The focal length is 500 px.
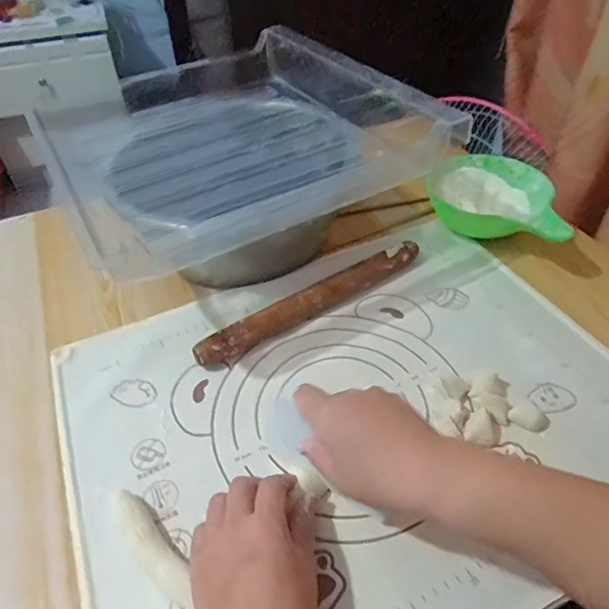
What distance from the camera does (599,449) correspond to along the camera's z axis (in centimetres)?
42.4

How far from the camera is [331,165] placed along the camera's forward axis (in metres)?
0.567

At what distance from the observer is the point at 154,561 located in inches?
14.25

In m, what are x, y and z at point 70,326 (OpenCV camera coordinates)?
(-0.260, 0.025, 0.558)

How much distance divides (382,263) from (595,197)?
1.332 ft

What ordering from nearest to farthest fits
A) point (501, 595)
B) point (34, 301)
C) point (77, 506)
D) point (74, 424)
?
point (501, 595), point (77, 506), point (74, 424), point (34, 301)

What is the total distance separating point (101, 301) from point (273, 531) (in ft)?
1.227

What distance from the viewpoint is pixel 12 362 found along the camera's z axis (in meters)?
0.521

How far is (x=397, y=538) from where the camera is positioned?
14.77 inches

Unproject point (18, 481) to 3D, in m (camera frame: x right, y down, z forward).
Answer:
(-0.243, 0.150, 0.428)

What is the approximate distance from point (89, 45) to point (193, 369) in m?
1.481

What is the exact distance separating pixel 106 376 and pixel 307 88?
437 mm

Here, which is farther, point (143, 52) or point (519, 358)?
point (143, 52)

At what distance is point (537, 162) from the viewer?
0.901 m

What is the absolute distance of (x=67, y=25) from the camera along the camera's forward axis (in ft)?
5.007

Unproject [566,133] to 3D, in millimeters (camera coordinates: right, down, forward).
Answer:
(383, -251, 737)

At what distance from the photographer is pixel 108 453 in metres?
0.442

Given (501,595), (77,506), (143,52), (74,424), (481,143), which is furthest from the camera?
(143,52)

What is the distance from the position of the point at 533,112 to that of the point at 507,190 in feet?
1.053

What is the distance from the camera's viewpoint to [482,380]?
1.512 feet

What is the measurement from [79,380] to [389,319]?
0.324 meters

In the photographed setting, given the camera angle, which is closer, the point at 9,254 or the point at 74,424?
the point at 74,424

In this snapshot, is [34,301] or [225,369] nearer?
[225,369]
